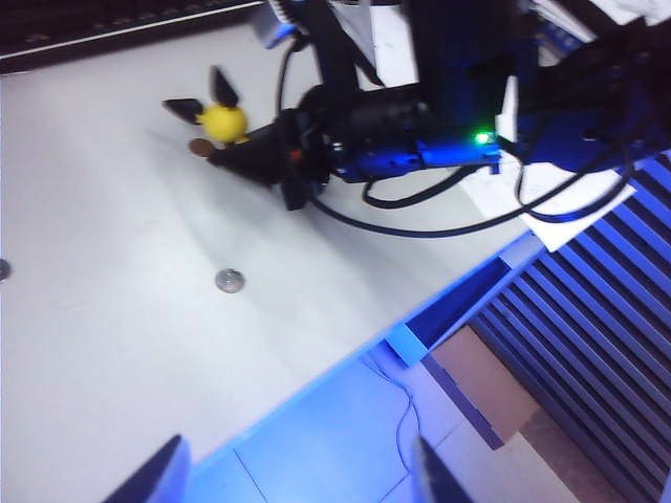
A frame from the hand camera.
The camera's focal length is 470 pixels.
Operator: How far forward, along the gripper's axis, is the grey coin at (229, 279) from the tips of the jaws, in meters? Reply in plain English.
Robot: Moving straight along its axis, the tool tip reaches the level of the grey coin at (229, 279) after 0.202 m.
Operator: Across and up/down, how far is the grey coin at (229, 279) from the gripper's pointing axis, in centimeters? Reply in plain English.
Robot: The in-plane displacement from the gripper axis to the grey coin at (229, 279) amounts to 6.9 cm to the left and 8.9 cm down.
